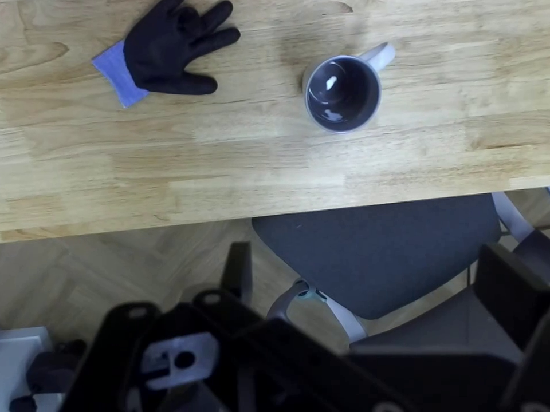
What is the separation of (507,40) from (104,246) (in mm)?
1303

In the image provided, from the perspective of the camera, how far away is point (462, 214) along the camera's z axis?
923 millimetres

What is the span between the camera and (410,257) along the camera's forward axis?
0.95m

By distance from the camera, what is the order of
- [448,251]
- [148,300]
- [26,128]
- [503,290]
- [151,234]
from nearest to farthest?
[503,290]
[26,128]
[448,251]
[151,234]
[148,300]

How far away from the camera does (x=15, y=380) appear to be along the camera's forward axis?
1.40 m

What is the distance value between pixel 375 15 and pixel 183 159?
1.073 feet

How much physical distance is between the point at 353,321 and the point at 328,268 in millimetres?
192

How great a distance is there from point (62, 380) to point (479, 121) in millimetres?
1455

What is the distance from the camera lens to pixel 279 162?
0.62 metres

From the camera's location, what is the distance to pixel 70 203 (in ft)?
2.10

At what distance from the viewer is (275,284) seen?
1.53m

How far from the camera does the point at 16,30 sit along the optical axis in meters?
0.55

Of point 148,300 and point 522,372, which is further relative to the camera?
point 148,300

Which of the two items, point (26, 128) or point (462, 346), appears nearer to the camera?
point (26, 128)

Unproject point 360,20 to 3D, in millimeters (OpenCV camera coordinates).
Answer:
(111, -241, 546)

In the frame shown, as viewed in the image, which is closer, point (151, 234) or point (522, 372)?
point (522, 372)

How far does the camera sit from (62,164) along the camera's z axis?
24.22 inches

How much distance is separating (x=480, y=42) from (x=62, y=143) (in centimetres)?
59.2

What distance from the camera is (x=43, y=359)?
1445 mm

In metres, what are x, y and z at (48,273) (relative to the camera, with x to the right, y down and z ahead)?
(-0.784, 0.236, 1.480)

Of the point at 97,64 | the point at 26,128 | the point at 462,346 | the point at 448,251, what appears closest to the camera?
the point at 97,64

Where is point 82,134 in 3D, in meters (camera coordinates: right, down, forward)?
(-0.269, -0.101, 0.599)

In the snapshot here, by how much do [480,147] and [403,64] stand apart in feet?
0.57
